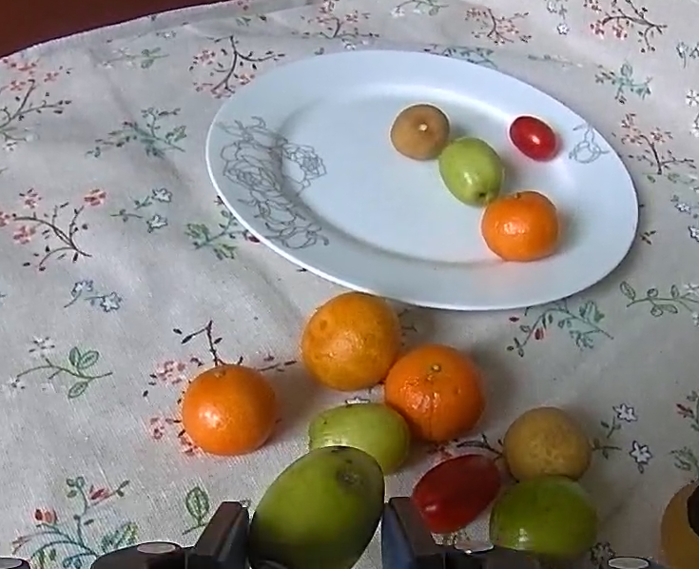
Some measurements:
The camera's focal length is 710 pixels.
Pixel <238, 421> or pixel <347, 544>, farther from camera?
a. pixel <347, 544>
b. pixel <238, 421>
Answer: b.
Pixel <439, 471> or pixel <198, 295>, farther from camera?
a. pixel <439, 471>
b. pixel <198, 295>
Answer: b.
Pixel <521, 197> or pixel <457, 14>, farther from camera?
a. pixel <457, 14>
b. pixel <521, 197>
Answer: a.
the depth at pixel <674, 47>?
a. 119.9cm
b. 40.4cm
c. 69.6cm
d. 23.5cm
Answer: b.
Estimate how far pixel <347, 544> lies from pixel <457, 14> in the physical scene.
a. 159.2cm
b. 81.6cm
c. 41.9cm
Answer: c.
